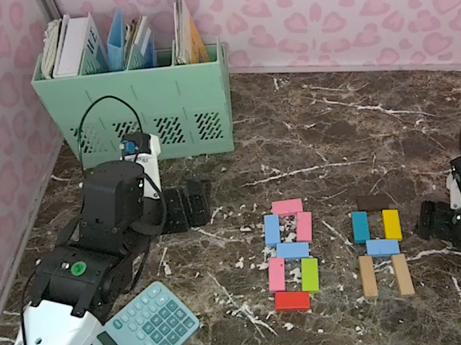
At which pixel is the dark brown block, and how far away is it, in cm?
(366, 202), 99.5 cm
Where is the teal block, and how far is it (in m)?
(360, 219), 0.966 m
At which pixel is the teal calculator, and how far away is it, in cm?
(158, 311), 84.4 cm
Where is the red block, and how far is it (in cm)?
(288, 300), 86.9 cm
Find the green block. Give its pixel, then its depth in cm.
(310, 268), 90.1 cm
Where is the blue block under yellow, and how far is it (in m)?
(379, 247), 0.924 m
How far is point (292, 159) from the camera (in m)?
1.07
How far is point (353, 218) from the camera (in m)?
0.96
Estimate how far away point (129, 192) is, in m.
0.56
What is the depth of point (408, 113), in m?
1.15
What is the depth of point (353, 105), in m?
1.17
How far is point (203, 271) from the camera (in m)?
0.91
